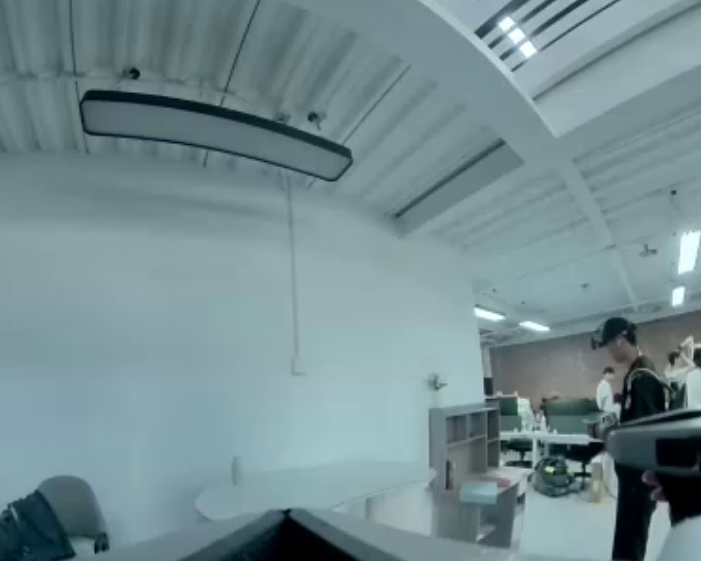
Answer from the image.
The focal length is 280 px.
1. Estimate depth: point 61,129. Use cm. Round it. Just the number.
103
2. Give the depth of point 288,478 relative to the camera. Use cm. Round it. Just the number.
107
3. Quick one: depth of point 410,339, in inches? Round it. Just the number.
83
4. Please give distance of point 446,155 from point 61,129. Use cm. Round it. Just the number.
225
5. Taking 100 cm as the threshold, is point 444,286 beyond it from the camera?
yes
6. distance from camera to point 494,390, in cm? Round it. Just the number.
566
